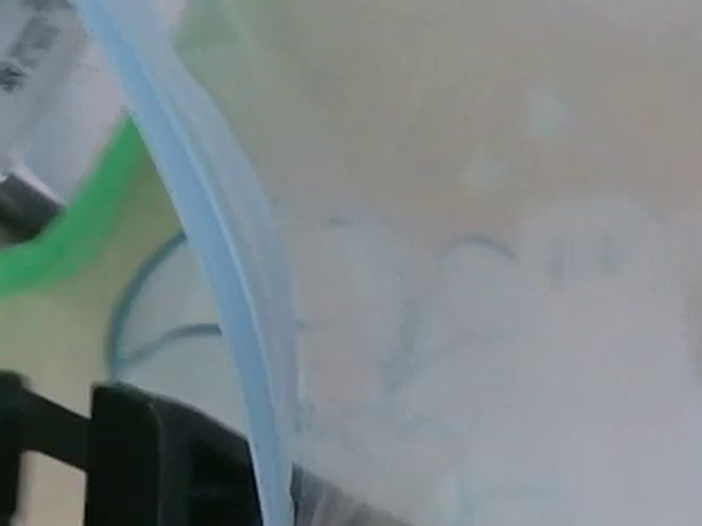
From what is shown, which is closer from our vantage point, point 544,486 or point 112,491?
point 112,491

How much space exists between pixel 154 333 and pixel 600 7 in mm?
246

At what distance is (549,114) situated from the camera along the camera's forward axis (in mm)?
397

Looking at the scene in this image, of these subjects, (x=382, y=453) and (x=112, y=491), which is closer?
(x=112, y=491)

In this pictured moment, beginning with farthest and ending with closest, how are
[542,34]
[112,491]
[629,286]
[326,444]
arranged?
1. [542,34]
2. [629,286]
3. [326,444]
4. [112,491]

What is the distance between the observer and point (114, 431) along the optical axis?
116mm

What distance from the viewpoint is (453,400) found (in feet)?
1.16

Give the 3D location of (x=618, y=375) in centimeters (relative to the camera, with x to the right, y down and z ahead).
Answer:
(10.6, 4.5, 35.8)

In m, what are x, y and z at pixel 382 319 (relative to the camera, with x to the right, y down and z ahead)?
(0.012, 0.024, 0.362)

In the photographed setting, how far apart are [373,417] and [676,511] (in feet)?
0.39

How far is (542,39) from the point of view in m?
0.41

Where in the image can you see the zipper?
[239, 299]

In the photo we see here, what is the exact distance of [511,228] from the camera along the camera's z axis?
1.248 feet

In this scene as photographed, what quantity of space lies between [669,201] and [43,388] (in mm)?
277

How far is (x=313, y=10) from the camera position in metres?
0.42

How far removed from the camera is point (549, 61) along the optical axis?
0.41 metres

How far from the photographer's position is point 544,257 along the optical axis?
37.5cm

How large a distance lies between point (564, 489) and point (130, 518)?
262mm
